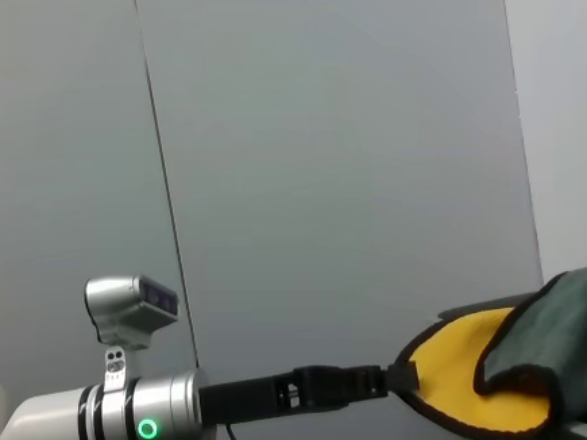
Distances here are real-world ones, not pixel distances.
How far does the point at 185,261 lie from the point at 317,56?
0.252 metres

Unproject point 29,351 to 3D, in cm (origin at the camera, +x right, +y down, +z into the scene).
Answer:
(-24.9, 12.4, 76.3)

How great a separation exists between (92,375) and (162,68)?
0.307 metres

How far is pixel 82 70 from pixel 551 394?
0.528 m

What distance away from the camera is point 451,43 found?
889 mm

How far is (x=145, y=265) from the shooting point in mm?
794

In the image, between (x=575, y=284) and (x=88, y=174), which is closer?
(x=575, y=284)

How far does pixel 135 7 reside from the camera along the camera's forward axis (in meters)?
0.795

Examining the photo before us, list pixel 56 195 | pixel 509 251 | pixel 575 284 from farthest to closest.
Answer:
1. pixel 509 251
2. pixel 56 195
3. pixel 575 284

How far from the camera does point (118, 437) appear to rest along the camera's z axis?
496 millimetres

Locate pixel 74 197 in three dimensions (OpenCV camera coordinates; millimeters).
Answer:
(-209, -21, 776)

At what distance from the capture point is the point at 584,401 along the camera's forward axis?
0.457 metres

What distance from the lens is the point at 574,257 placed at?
2.806 ft

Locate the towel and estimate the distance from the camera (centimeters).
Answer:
[481, 378], 50.2 centimeters

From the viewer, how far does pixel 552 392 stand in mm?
455

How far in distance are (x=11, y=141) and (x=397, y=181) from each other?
39.2cm

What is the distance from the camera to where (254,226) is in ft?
2.708

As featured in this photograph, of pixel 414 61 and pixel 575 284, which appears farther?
pixel 414 61
